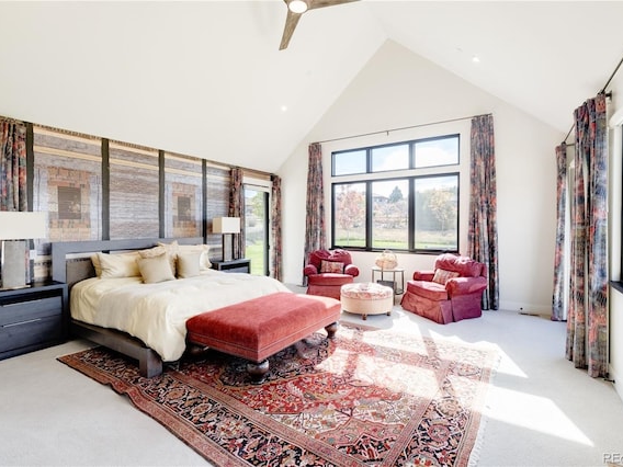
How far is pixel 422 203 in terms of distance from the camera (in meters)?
5.61

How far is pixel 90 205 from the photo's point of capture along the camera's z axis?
4.37 meters

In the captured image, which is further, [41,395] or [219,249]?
[219,249]

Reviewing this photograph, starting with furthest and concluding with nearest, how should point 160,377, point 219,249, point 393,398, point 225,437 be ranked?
point 219,249, point 160,377, point 393,398, point 225,437

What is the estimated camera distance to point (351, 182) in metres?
6.42

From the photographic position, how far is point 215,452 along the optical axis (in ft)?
5.97

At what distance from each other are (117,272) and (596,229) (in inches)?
208

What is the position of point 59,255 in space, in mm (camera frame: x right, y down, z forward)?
(-3132, 281, 3917)

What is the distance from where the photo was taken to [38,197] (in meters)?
3.89

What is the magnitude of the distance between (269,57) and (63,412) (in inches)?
186

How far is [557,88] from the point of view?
3180 millimetres

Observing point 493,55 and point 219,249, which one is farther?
point 219,249

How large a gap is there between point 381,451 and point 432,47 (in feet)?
16.6

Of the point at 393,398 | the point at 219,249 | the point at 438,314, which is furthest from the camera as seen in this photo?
the point at 219,249

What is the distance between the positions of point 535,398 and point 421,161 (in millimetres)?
4244

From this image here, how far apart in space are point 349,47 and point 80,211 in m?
4.90

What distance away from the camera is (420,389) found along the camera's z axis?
2.45 m

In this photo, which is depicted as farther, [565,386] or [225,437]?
[565,386]

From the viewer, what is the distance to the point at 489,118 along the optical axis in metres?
4.84

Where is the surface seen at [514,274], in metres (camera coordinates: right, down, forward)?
(3.31, 0.67, 4.81)

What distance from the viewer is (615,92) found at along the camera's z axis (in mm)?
2477

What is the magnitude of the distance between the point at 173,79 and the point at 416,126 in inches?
159

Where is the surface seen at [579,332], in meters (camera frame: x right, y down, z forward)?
(2.54, 0.94, 2.78)
